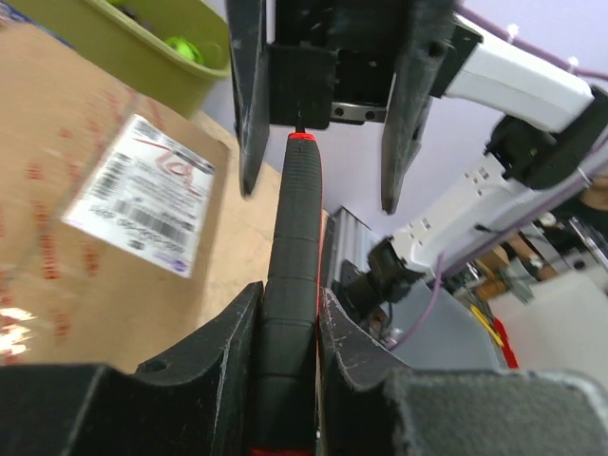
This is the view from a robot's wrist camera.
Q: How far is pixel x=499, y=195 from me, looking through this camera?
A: ~476 millimeters
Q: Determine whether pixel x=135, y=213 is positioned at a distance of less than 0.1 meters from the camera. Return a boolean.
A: false
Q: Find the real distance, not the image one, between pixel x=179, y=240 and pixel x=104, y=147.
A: ~80 millimeters
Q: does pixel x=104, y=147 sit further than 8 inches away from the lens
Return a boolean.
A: true
